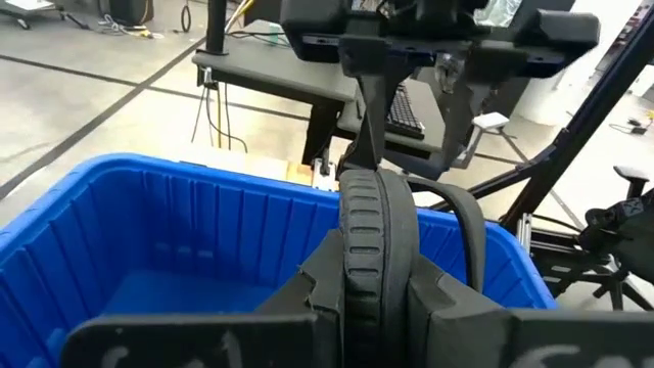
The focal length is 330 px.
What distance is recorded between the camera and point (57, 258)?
0.336 meters

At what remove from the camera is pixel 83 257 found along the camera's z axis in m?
0.373

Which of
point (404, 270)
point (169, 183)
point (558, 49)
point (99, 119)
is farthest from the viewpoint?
point (99, 119)

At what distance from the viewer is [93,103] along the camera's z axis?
7.382 ft

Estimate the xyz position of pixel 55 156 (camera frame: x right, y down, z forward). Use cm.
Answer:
(-150.4, -16.5, 179.4)

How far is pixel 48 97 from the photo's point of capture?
7.234ft

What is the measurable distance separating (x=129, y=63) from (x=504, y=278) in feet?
10.807

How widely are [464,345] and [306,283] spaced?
32 millimetres

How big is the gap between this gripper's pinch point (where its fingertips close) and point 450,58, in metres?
0.177

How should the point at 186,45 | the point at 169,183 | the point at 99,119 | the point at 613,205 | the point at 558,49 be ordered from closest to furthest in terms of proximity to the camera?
the point at 558,49, the point at 169,183, the point at 613,205, the point at 99,119, the point at 186,45

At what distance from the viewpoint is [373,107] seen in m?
0.217

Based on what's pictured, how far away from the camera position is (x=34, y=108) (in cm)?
207.8

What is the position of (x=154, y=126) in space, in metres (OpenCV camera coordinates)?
(-1.171, -0.406, 2.199)

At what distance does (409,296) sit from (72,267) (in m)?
0.420

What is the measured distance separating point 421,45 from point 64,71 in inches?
125.67

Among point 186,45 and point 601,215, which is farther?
point 186,45

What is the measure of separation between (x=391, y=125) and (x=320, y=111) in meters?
0.199

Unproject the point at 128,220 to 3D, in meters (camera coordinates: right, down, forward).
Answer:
(-0.264, 0.044, 0.430)

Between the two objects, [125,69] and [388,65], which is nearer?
[388,65]

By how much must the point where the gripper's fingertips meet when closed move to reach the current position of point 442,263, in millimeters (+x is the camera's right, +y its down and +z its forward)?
(149, 88, 356)

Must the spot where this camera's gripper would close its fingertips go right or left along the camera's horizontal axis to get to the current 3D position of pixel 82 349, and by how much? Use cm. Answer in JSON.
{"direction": "left", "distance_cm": 3.7}

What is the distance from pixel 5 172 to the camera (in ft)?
5.386

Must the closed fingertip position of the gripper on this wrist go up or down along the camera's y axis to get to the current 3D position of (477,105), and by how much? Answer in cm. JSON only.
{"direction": "up", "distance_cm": 7.4}

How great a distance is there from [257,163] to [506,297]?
582 millimetres

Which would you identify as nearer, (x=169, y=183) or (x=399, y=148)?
(x=169, y=183)

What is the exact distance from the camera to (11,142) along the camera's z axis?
5.931 feet

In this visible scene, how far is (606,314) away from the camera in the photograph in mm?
35
